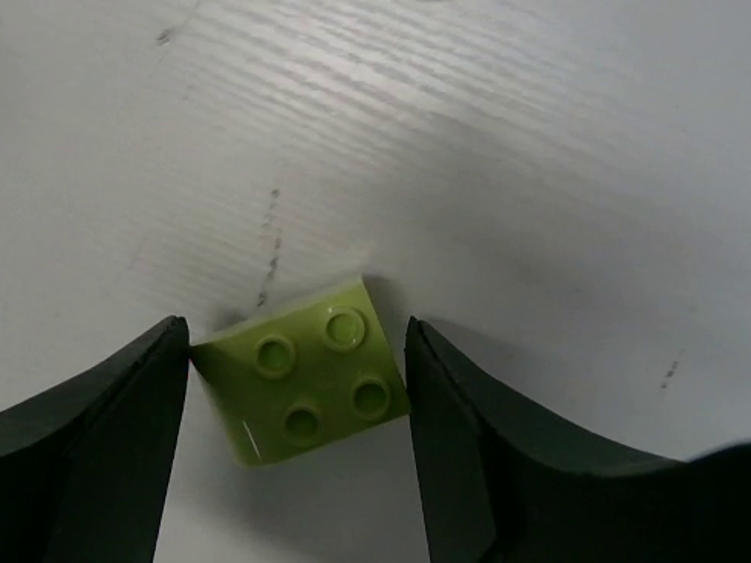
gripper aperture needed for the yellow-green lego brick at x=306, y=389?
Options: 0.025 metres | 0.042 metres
0.042 metres
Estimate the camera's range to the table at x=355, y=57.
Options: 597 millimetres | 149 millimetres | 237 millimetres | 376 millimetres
149 millimetres
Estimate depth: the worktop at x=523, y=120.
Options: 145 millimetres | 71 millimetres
145 millimetres
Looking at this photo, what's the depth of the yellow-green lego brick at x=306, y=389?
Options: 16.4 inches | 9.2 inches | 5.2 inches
5.2 inches
